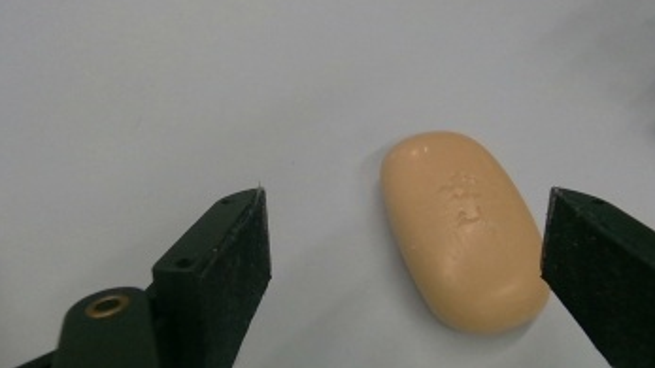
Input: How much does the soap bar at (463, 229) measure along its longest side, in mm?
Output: 87 mm
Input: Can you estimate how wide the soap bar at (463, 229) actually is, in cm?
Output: 5.6 cm
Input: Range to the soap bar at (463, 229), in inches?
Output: 6.2 in
